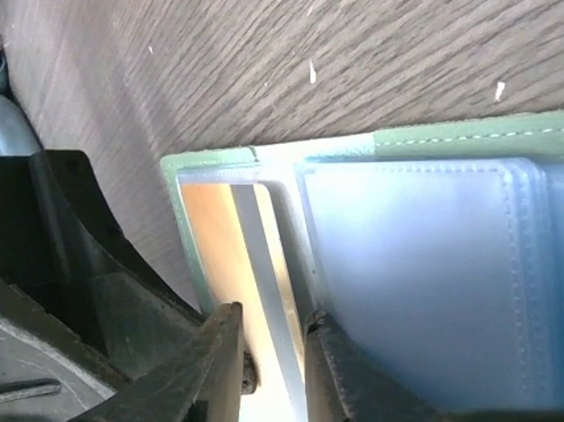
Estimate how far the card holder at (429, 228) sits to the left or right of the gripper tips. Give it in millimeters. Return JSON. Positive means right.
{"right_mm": 28}

